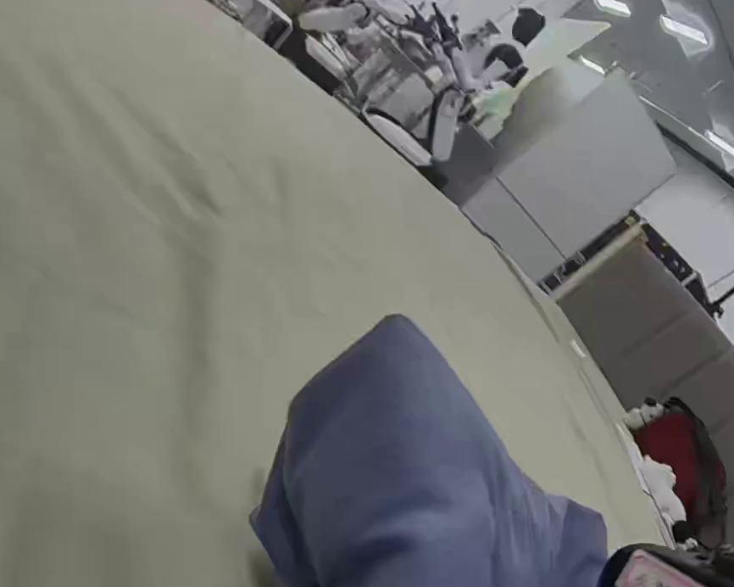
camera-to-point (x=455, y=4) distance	5171mm.
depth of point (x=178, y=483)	139mm.
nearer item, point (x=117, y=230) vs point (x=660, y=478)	Point (x=117, y=230).
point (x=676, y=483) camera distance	855mm.
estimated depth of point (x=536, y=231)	3516mm.
